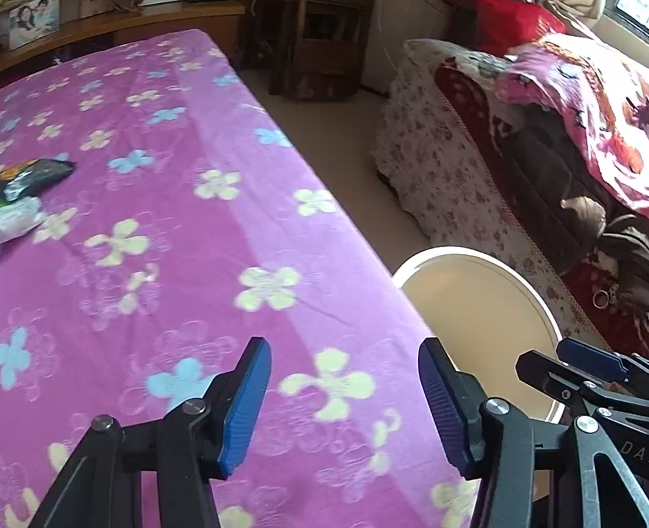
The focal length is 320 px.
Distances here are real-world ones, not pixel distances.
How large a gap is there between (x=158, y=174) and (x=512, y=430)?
29.0cm

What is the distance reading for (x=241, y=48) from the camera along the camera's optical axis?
4.479 ft

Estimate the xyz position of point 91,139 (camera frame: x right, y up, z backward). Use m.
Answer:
(-0.252, 0.131, -0.260)

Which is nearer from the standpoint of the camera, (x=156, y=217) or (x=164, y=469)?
(x=164, y=469)

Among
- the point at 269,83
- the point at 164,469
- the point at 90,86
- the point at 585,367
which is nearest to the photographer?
the point at 164,469

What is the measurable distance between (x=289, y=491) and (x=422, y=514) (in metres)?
0.075

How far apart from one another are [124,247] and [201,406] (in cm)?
16.9

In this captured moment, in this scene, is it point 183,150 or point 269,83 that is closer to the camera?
point 183,150

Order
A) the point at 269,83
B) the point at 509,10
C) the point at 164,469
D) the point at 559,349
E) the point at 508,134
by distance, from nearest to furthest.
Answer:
1. the point at 164,469
2. the point at 559,349
3. the point at 508,134
4. the point at 509,10
5. the point at 269,83

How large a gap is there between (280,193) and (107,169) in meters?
0.168

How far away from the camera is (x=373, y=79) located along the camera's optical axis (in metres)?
1.423

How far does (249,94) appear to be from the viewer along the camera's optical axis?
36.7 cm

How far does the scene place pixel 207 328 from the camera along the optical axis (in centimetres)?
17.8

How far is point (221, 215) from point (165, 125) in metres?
0.157

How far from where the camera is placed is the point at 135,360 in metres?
0.155

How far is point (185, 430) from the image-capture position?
0.067 metres

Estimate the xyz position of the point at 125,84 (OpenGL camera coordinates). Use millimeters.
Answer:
(-289, 254, -344)

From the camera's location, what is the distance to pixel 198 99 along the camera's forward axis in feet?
1.106

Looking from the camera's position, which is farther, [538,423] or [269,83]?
[269,83]

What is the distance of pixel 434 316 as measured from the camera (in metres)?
0.476

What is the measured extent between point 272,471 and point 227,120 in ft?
1.068

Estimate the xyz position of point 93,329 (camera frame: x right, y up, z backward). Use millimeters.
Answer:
(-141, -40, -158)

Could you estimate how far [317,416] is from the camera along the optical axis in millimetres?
160
